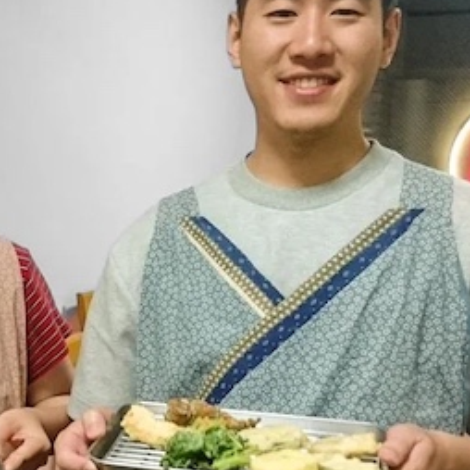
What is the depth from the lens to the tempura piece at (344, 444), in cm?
91.1
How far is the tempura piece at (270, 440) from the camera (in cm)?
94.9
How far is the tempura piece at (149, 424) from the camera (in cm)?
100.5
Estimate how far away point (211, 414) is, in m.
0.983
